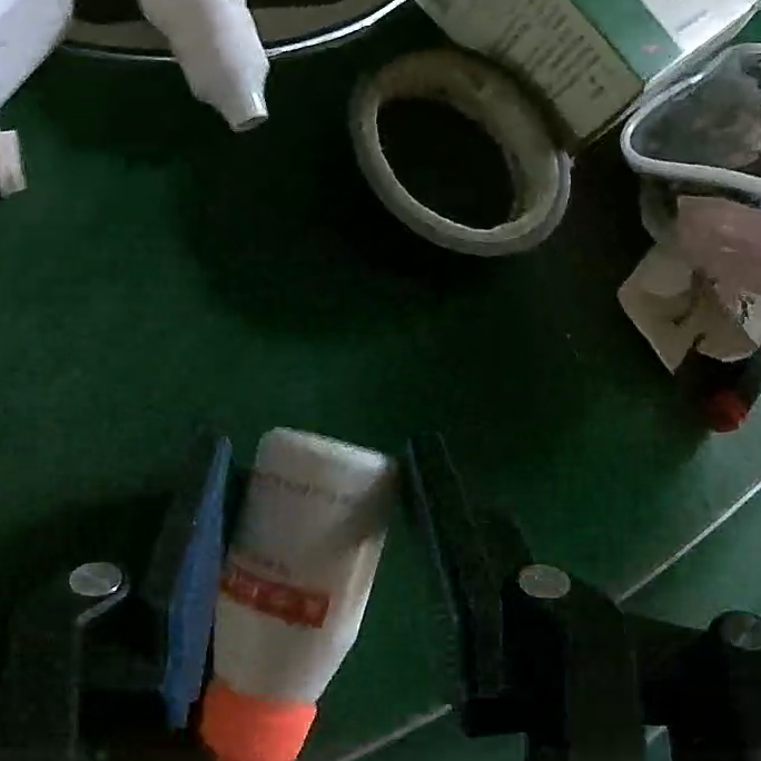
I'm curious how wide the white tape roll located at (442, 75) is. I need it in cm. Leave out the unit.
5.6
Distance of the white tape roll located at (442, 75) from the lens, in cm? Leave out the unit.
17.1
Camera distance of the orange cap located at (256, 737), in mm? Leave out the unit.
105
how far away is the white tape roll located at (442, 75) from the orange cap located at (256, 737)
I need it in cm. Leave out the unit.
15.8
